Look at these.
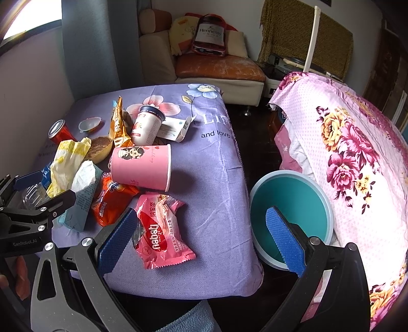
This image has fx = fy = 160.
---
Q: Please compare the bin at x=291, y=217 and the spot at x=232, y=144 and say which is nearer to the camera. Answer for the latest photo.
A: The spot at x=232, y=144.
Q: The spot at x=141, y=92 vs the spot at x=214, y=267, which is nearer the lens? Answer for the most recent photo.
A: The spot at x=214, y=267.
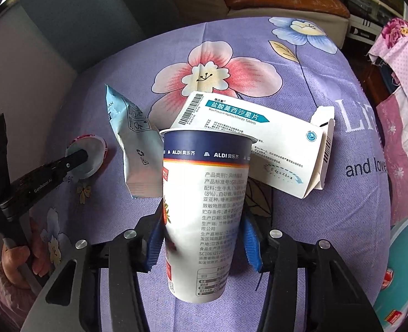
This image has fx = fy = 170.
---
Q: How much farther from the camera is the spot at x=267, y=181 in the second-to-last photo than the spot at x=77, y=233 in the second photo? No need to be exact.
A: 7 in.
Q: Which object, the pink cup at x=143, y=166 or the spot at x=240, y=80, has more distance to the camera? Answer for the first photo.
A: The spot at x=240, y=80.
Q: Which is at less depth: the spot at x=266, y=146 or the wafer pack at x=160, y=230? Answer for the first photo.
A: The wafer pack at x=160, y=230.
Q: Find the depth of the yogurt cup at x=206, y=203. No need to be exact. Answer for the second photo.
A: About 3 in.
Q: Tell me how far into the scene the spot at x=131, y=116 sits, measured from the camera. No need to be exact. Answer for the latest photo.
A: About 5 in.
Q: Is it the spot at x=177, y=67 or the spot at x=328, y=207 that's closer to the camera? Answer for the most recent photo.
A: The spot at x=328, y=207.
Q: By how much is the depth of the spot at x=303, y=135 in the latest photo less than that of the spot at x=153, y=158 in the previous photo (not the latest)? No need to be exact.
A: 4 in.
